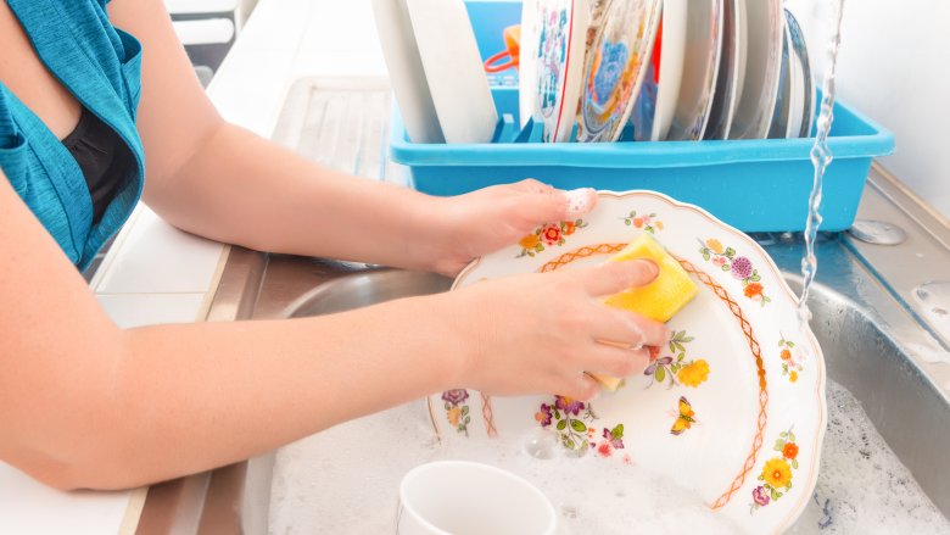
Give me the depth of the yellow sponge near [652, 293]. -> roughly 812 millimetres
Looking at this photo, would you say the spot at [45, 28] is nearer to the camera than the spot at [144, 239]? Reply YES or NO. -> YES
How far back from the lens is the spot at [497, 410]? -> roughly 853 millimetres
What is the distance between the camera and the spot at [337, 328]? -> roughly 713 millimetres
what is distance between the yellow sponge near [652, 293] and the spot at [497, 410] -> roughly 132 millimetres
Between the spot at [337, 328] and the spot at [45, 28], how far is it? -> roughly 247 millimetres
